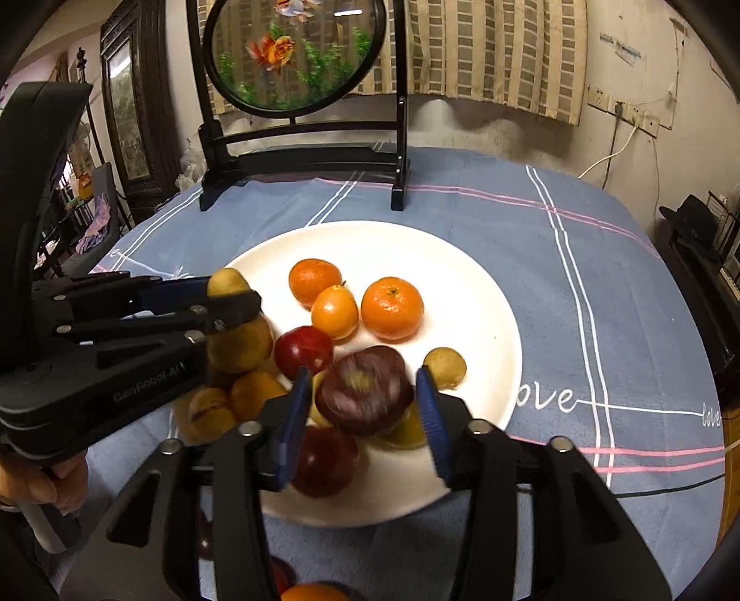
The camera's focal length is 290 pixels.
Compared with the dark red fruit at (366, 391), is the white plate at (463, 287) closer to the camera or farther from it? farther
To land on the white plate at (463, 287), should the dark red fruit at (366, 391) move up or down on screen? up
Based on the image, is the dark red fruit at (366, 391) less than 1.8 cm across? no
